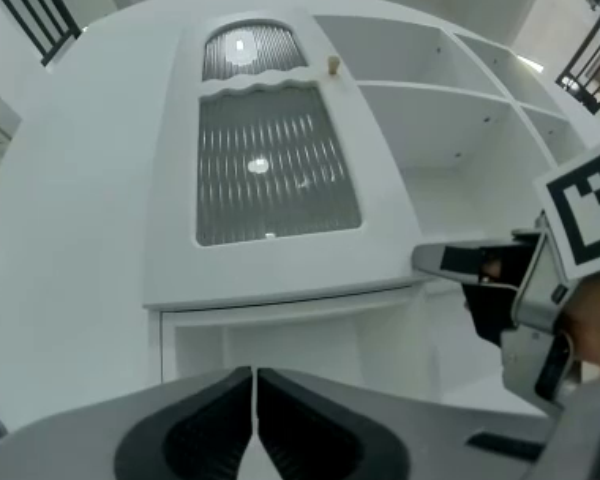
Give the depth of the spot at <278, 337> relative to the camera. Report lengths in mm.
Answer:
Approx. 441 millimeters
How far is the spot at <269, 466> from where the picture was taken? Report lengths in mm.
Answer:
Approx. 304 millimeters
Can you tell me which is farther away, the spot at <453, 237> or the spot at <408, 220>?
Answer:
The spot at <453, 237>
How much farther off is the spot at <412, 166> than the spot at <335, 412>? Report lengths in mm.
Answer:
Approx. 560 millimeters
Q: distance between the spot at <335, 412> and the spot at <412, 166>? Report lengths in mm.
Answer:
Approx. 681 millimeters
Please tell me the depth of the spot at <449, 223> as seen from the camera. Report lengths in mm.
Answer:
Approx. 577 millimeters
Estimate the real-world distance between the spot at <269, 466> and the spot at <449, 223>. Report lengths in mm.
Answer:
Approx. 652 millimeters
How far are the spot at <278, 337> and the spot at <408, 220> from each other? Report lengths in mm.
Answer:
Approx. 320 millimeters
